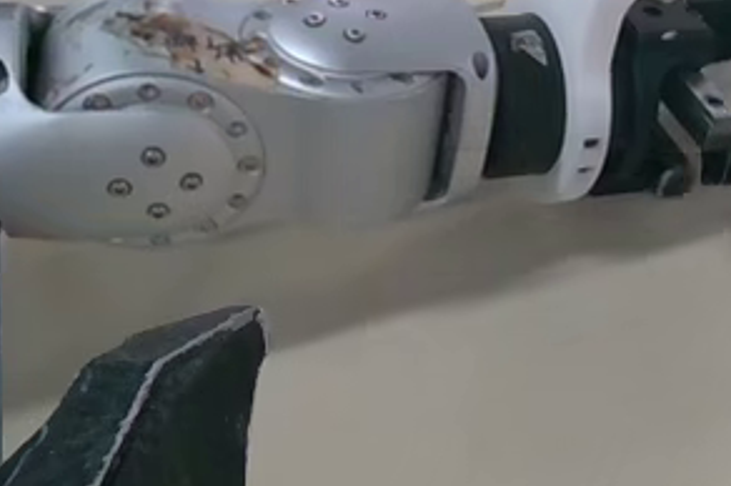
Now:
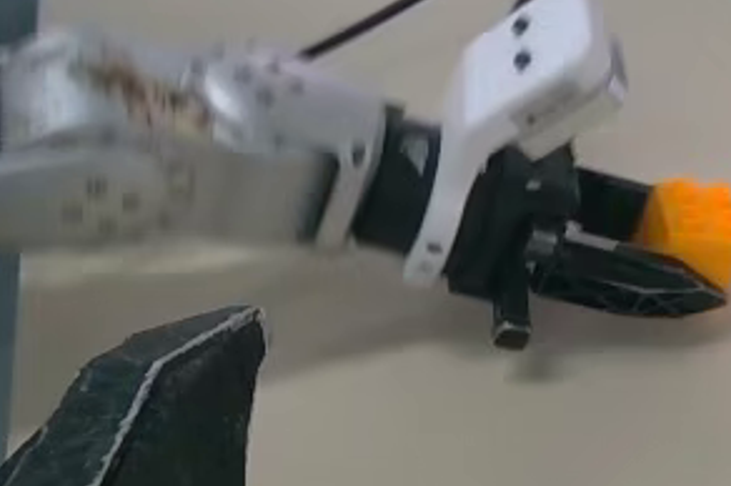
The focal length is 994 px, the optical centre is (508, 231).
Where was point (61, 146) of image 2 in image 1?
moved
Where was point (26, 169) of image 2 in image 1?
moved
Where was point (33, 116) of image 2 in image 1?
moved
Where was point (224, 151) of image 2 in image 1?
moved
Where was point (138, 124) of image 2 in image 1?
moved
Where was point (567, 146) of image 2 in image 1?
moved
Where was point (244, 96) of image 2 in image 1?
moved
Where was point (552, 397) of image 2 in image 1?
hidden
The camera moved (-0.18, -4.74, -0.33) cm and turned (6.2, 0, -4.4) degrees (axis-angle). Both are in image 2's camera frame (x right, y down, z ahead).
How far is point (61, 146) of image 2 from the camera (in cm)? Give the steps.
In image 1: it moved, so can't triangulate
Depth ≈ 28.4 cm
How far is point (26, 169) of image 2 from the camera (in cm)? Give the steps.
In image 1: it moved, so can't triangulate
Depth ≈ 28.3 cm
